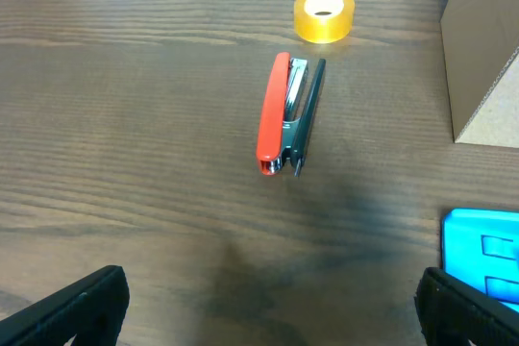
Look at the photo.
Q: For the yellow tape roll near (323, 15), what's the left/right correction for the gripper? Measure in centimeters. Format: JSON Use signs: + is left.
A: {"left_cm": -4.5}
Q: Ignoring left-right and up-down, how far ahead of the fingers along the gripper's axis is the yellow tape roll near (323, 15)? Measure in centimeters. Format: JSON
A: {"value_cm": 21.8}
